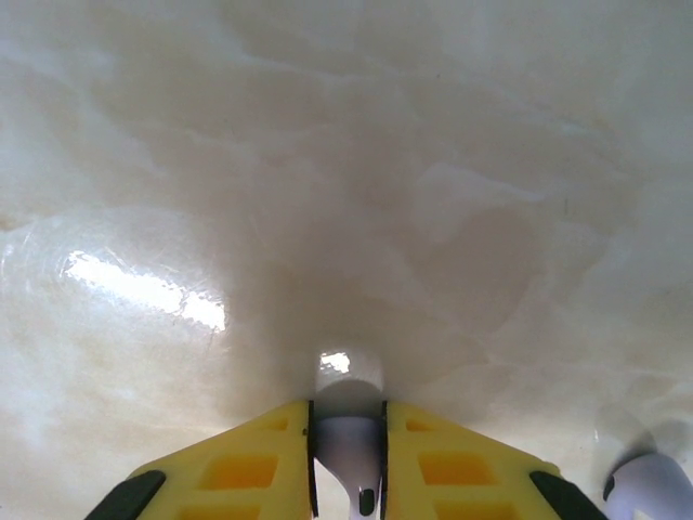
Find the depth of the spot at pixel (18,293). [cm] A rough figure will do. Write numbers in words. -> Eight centimetres.
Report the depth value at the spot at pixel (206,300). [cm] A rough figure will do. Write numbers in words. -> Eight centimetres.
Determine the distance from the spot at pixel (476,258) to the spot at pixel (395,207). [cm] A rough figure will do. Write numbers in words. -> Two centimetres.
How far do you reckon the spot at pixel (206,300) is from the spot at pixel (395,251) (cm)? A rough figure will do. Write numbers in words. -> Four centimetres.
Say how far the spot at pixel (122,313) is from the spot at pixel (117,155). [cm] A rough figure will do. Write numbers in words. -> Three centimetres.
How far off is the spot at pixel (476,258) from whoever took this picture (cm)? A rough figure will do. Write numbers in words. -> Eight centimetres.
